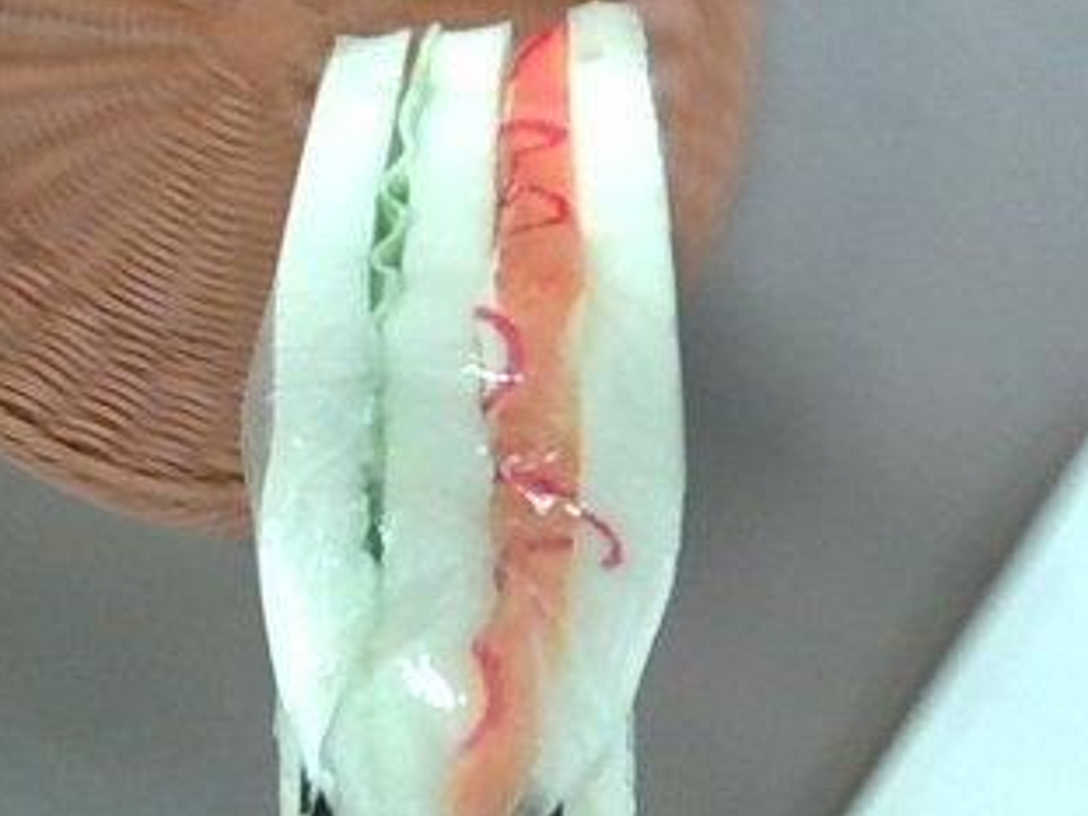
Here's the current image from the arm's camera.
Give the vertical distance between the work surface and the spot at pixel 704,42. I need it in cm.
~5.6 cm.
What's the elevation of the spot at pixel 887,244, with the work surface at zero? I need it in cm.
~0.0 cm.
